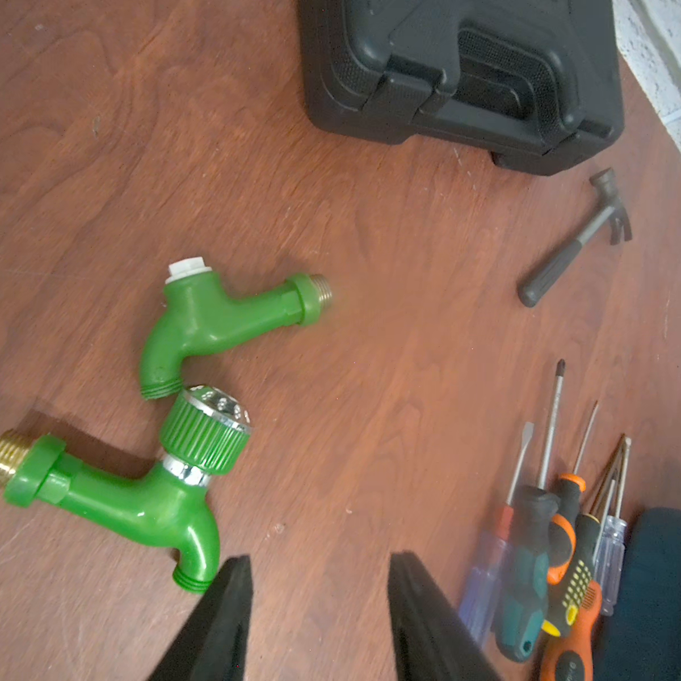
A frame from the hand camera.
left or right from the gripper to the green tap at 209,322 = left
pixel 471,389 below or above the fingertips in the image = above
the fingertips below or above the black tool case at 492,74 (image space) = below
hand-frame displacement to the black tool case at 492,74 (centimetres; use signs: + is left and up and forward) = (-10.9, 12.3, 23.4)
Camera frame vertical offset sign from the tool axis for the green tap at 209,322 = up
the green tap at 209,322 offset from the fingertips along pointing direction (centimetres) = 10.7
